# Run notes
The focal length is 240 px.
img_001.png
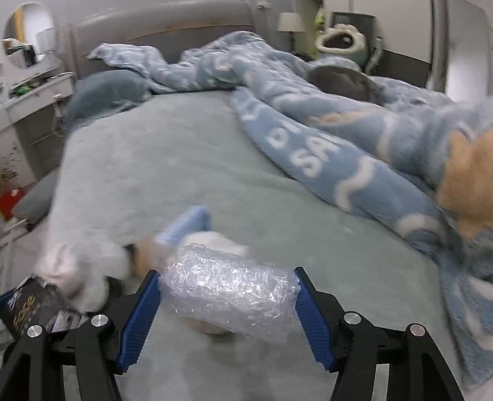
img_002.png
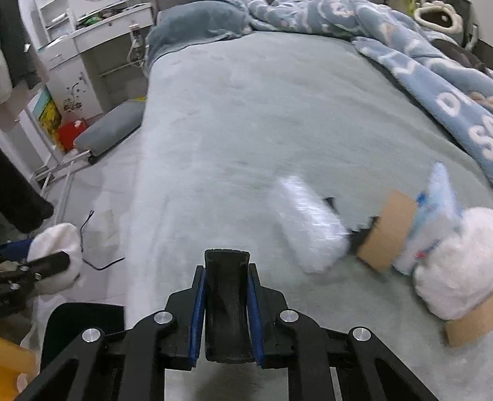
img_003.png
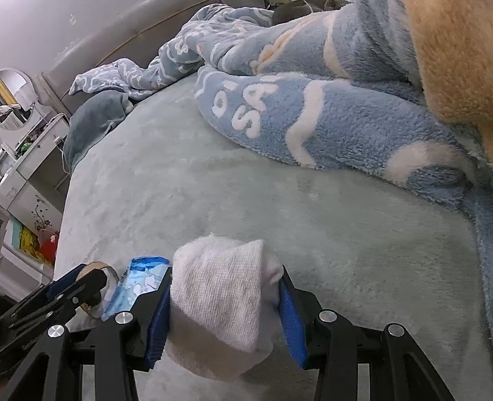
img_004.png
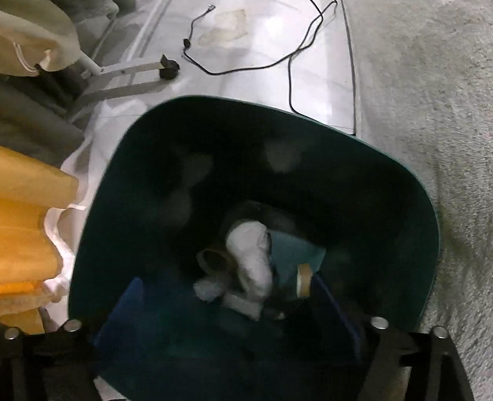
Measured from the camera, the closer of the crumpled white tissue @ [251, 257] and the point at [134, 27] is the crumpled white tissue @ [251, 257].
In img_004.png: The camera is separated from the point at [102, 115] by 51.0 centimeters.
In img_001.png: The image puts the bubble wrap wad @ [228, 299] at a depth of 9.9 centimeters.
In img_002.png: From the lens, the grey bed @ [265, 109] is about 29.1 centimeters away.
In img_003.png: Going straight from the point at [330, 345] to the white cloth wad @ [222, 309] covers 4.7 centimeters.
